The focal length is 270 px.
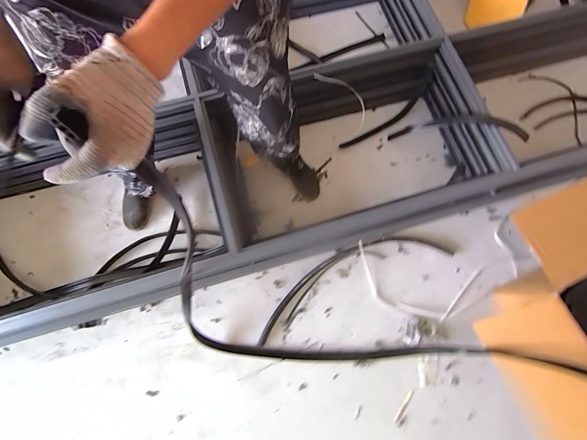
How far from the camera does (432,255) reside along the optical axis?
1.041 meters

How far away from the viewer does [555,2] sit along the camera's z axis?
55.43 inches

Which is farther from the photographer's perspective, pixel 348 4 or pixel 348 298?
pixel 348 4

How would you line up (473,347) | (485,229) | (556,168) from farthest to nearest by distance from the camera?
(556,168) > (485,229) > (473,347)

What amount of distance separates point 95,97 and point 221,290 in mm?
857

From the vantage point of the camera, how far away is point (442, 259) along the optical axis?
103.1 cm

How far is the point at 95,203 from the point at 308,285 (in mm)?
927

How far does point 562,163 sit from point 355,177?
0.960 m

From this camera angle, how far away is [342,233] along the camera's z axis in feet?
3.398

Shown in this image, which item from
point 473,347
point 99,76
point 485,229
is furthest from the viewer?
point 485,229

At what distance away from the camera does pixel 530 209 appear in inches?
48.92

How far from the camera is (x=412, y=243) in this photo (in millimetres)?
1034

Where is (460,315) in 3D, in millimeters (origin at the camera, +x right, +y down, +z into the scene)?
(610, 349, 972)

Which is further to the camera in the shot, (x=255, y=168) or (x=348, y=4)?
(x=348, y=4)

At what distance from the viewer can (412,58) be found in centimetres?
113.9

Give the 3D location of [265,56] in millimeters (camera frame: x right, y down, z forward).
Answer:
(-51, -293, 475)

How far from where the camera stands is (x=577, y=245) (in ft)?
3.566

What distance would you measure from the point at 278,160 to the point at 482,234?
35.45 inches

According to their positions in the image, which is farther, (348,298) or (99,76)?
(348,298)

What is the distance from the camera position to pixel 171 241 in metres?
1.020

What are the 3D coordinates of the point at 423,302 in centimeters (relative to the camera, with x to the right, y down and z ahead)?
(49.6, 31.7, 101.7)

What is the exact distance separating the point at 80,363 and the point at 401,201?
135.8 cm

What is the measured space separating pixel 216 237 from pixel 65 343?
64.7cm
